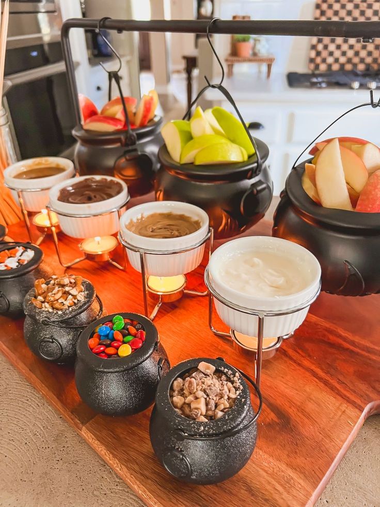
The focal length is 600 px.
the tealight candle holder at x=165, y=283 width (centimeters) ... 10.2
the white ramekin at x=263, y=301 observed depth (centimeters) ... 45.6
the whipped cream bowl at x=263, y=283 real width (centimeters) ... 9.3
